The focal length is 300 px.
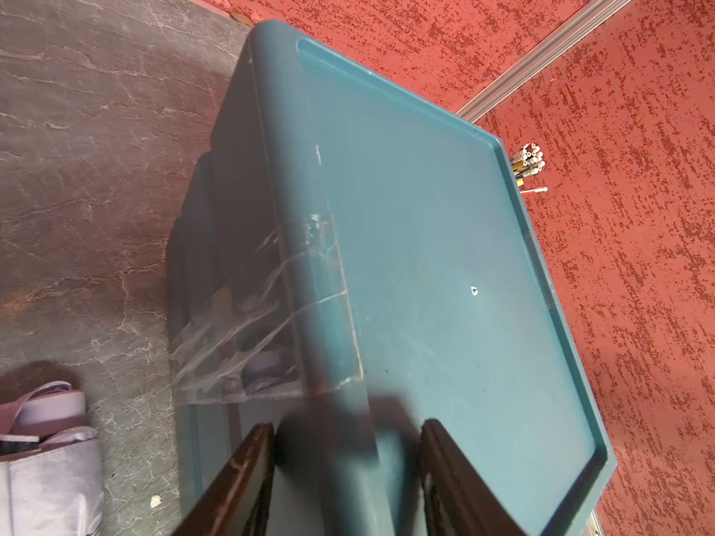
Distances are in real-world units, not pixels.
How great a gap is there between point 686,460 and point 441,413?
69.9 centimetres

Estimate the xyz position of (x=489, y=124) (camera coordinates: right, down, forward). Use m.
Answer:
(0.322, -0.329, 0.748)

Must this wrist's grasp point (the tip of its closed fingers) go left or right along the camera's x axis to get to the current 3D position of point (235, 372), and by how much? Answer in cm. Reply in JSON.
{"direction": "left", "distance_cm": 4.8}

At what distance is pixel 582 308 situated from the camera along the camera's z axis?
2.033ft

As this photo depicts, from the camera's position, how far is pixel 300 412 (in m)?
0.081

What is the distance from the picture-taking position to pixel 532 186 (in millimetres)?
681

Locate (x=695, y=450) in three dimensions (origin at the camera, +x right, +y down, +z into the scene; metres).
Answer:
(0.546, 0.278, 0.510)

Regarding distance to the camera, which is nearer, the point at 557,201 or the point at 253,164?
the point at 253,164

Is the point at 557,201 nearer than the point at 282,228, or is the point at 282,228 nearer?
the point at 282,228

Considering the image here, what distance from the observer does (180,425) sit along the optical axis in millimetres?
216

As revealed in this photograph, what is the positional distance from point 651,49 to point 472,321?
706mm

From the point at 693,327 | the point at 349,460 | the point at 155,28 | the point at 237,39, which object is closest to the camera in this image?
the point at 349,460

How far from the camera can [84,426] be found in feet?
0.585

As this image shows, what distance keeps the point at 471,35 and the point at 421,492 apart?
70.2 centimetres

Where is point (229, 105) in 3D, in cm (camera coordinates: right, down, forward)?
(-5.8, -6.9, 13.3)

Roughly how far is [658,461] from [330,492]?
29.60 inches

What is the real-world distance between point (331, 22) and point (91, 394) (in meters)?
0.547

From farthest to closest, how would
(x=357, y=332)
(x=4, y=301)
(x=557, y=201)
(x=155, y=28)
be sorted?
(x=557, y=201)
(x=155, y=28)
(x=4, y=301)
(x=357, y=332)

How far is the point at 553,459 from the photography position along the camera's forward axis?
14.8 cm

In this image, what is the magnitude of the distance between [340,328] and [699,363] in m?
0.706

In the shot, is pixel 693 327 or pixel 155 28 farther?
pixel 693 327

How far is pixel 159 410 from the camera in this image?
0.756 ft

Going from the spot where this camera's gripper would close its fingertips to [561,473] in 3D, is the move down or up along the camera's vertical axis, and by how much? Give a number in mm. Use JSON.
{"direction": "down", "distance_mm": 43}

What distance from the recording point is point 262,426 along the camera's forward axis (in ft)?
0.296

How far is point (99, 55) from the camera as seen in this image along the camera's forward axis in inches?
10.97

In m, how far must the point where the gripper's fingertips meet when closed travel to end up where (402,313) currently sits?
0.044

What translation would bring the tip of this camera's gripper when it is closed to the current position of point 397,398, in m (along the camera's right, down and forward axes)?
(0.016, -0.011, 0.002)
